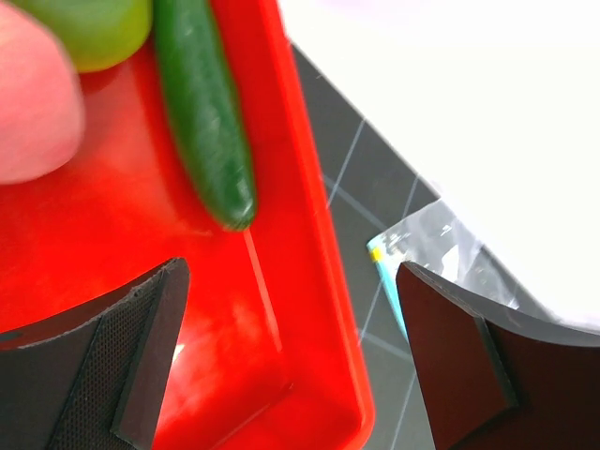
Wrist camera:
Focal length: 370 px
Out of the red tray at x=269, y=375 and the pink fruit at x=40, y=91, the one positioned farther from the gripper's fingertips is the red tray.
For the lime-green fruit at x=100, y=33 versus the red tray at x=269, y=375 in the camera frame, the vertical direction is up.
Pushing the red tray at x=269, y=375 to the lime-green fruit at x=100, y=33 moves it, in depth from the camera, closer
